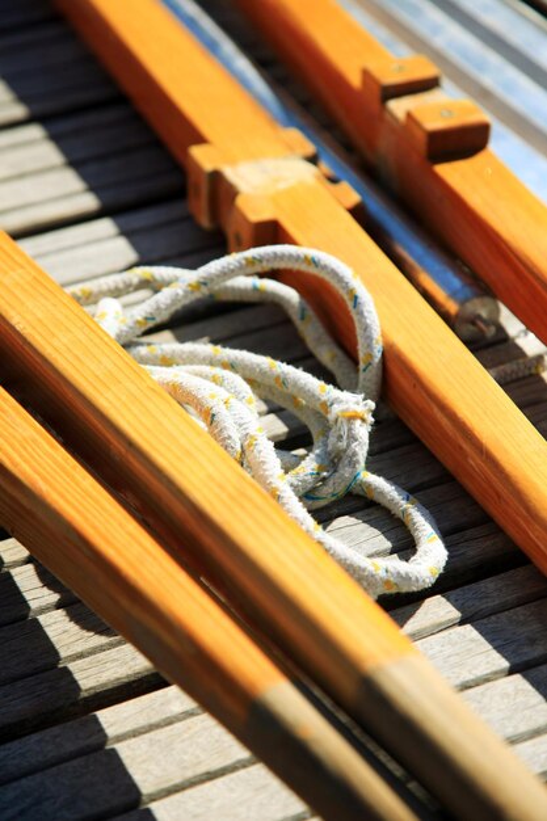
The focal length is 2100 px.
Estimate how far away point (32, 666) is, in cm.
88.6
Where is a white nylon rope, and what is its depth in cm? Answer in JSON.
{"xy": [281, 384], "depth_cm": 97.0}
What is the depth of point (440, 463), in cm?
97.4
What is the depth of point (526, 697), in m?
0.875
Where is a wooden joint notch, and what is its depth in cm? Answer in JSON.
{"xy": [251, 192], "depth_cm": 106.4}
